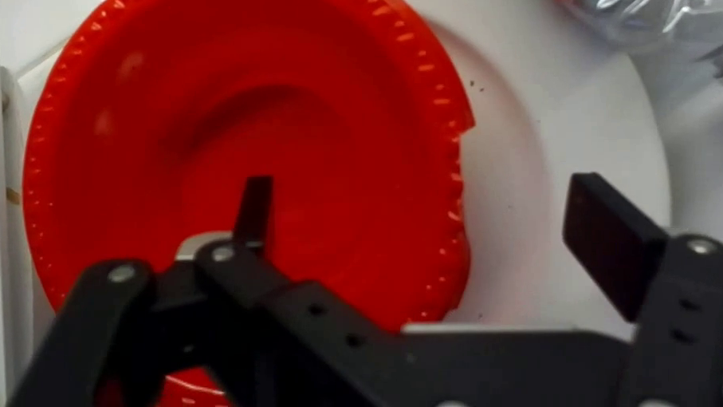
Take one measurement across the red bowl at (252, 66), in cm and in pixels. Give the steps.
Actual size ≈ 13.9 cm
Edges: (33, 117), (458, 144)
Apparent size = √((458 - 33)² + (144 - 117)²) = 426 px
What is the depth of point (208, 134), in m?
0.225
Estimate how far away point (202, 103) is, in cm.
22.0
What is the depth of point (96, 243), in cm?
20.5
